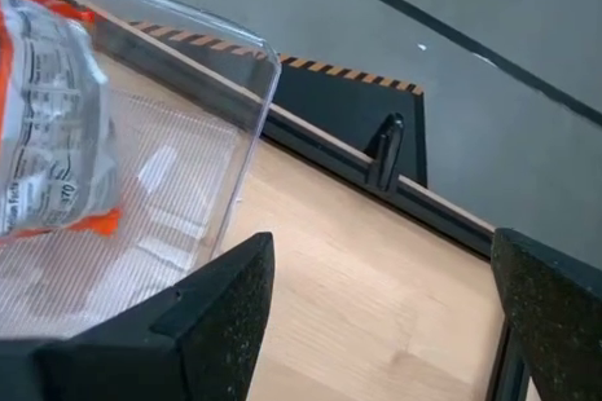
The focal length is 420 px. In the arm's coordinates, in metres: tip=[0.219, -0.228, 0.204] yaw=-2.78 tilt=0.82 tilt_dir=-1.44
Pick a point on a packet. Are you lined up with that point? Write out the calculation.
Packet: pixel (27, 184)
Spot straight below the gripper: (288, 331)
Error right in the image ≈ -0.142 m
Error up in the image ≈ 0.054 m
Image right, in the arm's axes = (cos(yaw), sin(yaw)) = (cos(-2.78), sin(-2.78)) = (-0.935, -0.354)
Image up, in the arm's axes = (-sin(yaw), cos(yaw)) = (0.354, -0.935)
Move = error right · image right + error up · image up = -0.142 · (-0.935, -0.354) + 0.054 · (0.354, -0.935) = (0.152, 0.000) m
Goal = tip + move = (0.219, -0.228) + (0.152, 0.000) = (0.371, -0.228) m
Distance to move = √(0.152² + 0.000²) = 0.152 m
Lined up (within 0.02 m)? 0.152 ≥ 0.02, so no
